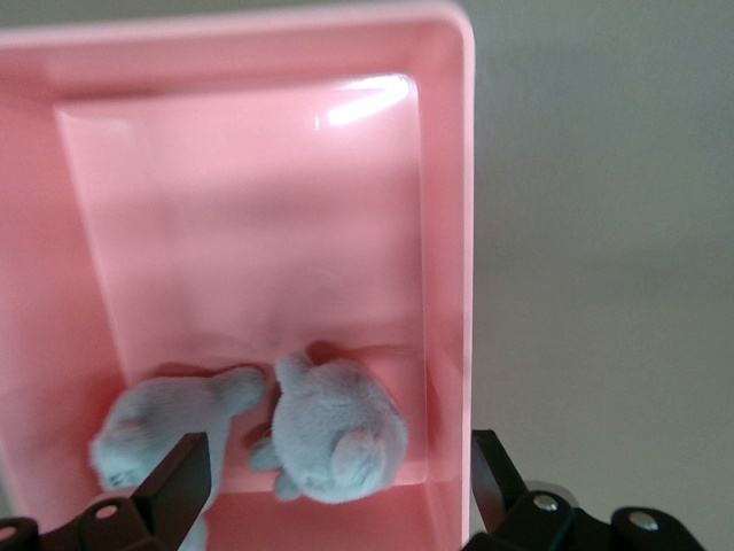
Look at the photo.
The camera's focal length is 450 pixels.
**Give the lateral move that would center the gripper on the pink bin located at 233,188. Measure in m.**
left: 0.074 m

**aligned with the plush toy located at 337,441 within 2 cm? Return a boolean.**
false

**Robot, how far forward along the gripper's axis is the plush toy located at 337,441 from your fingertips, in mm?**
~95 mm

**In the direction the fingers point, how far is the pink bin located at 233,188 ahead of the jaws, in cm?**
~13.0 cm

